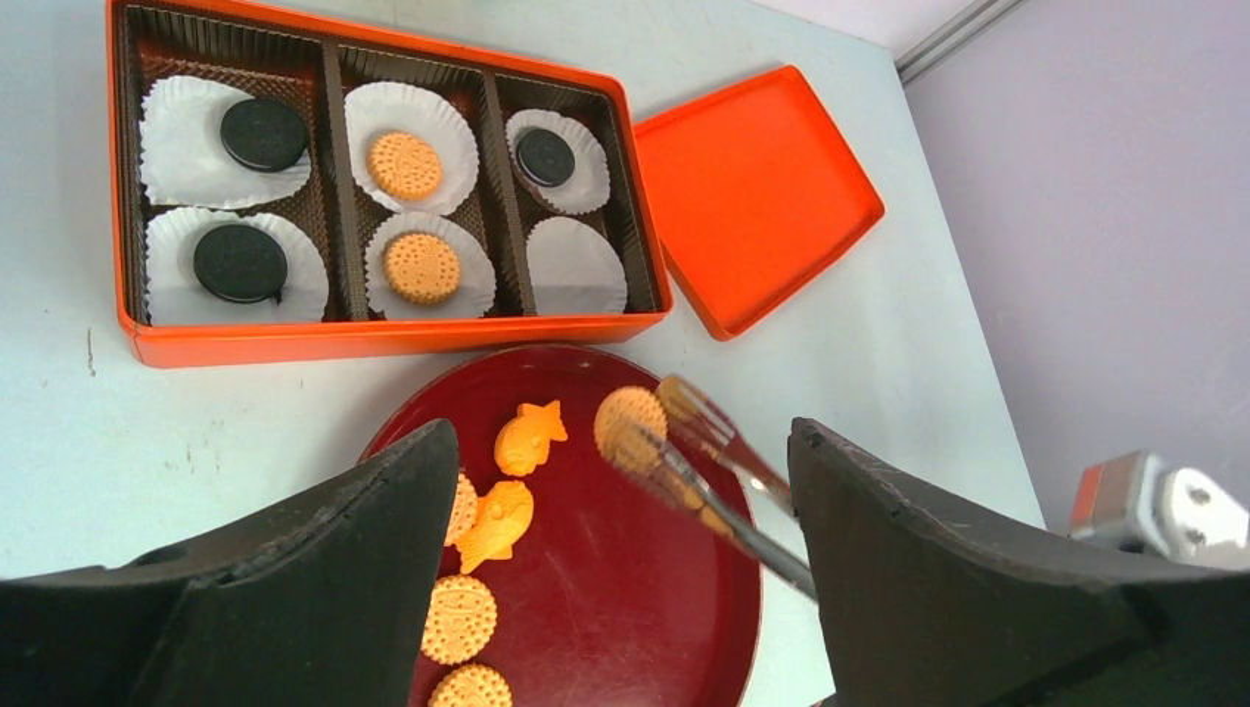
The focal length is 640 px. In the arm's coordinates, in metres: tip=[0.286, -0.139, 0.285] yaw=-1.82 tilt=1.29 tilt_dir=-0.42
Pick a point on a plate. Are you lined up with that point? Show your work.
Plate: at (627, 592)
Where the gripper would land if lowered straight down: (387, 529)
Error right in the picture ≈ 0.163 m
Error up in the picture ≈ -0.035 m
Picture right, in the arm's axes = (cos(yaw), sin(yaw)) = (cos(-1.82), sin(-1.82)) = (-0.247, -0.969)
Picture up, in the arm's axes = (-sin(yaw), cos(yaw)) = (0.969, -0.247)
Move = error right × picture right + error up × picture up = 0.163 × (-0.247, -0.969) + (-0.035) × (0.969, -0.247) = (-0.074, -0.149) m
New position = tip + move = (0.286, -0.139) + (-0.074, -0.149) = (0.212, -0.288) m
Distance to move = √((-0.074)² + (-0.149)²) = 0.166 m
Lined up (within 0.02 m)? 0.166 ≥ 0.02, so no
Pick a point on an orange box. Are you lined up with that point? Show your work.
Orange box: at (279, 52)
Where the gripper would land if lowered straight down: (387, 529)
Error right in the picture ≈ -0.107 m
Error up in the picture ≈ 0.280 m
Picture right, in the arm's axes = (cos(yaw), sin(yaw)) = (cos(-1.82), sin(-1.82)) = (-0.247, -0.969)
Picture up, in the arm's axes = (-sin(yaw), cos(yaw)) = (0.969, -0.247)
Move = error right × picture right + error up × picture up = -0.107 × (-0.247, -0.969) + 0.280 × (0.969, -0.247) = (0.298, 0.035) m
New position = tip + move = (0.286, -0.139) + (0.298, 0.035) = (0.584, -0.104) m
Distance to move = √(0.298² + 0.035²) = 0.300 m
Lined up (within 0.02 m)? 0.300 ≥ 0.02, so no
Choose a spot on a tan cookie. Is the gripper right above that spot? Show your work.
Tan cookie: at (406, 168)
Where the gripper would land if lowered straight down: (387, 529)
Error right in the picture ≈ -0.021 m (measured parallel to the ground, though from here the point appears right of the landing spot)
Error up in the picture ≈ 0.233 m
Picture right, in the arm's axes = (cos(yaw), sin(yaw)) = (cos(-1.82), sin(-1.82)) = (-0.247, -0.969)
Picture up, in the arm's axes = (-sin(yaw), cos(yaw)) = (0.969, -0.247)
Move = error right × picture right + error up × picture up = -0.021 × (-0.247, -0.969) + 0.233 × (0.969, -0.247) = (0.231, -0.037) m
New position = tip + move = (0.286, -0.139) + (0.231, -0.037) = (0.517, -0.176) m
Distance to move = √(0.231² + (-0.037)²) = 0.234 m
Lined up (within 0.02 m)? 0.234 ≥ 0.02, so no
